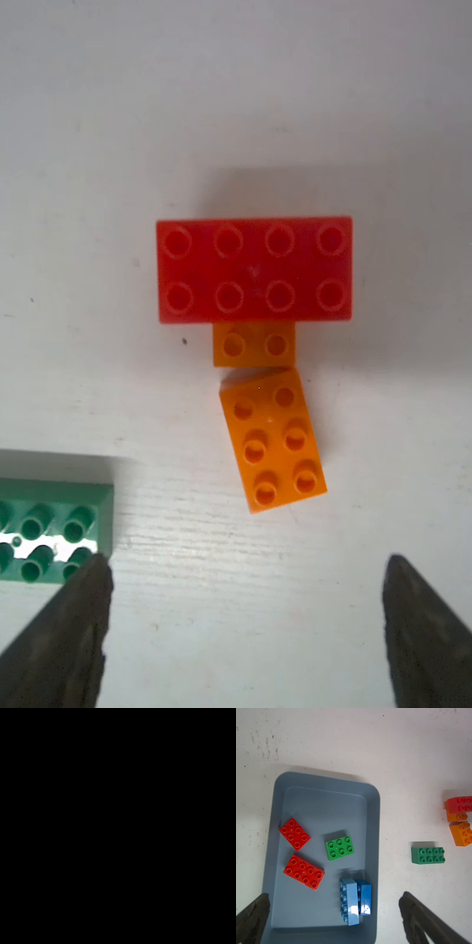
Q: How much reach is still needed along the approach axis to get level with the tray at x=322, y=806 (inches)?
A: 7.4 in.
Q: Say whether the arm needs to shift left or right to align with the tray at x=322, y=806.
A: Left.
